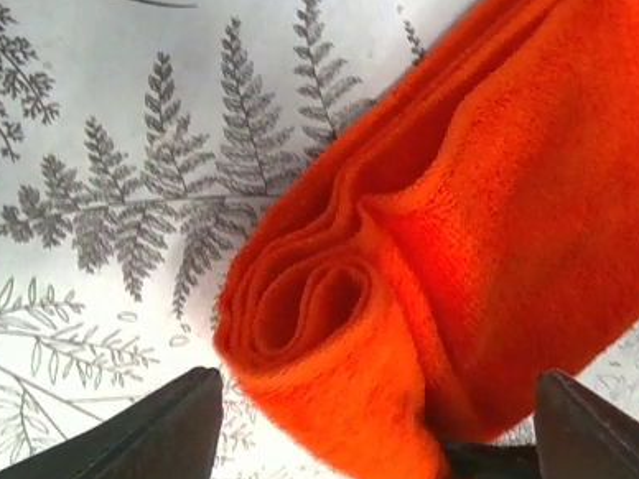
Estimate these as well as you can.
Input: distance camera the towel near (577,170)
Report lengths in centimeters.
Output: 22 cm.
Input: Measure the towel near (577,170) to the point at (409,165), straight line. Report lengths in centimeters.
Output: 6 cm.
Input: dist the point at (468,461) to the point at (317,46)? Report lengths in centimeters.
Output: 13 cm.
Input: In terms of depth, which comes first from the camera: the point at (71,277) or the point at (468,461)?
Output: The point at (71,277).
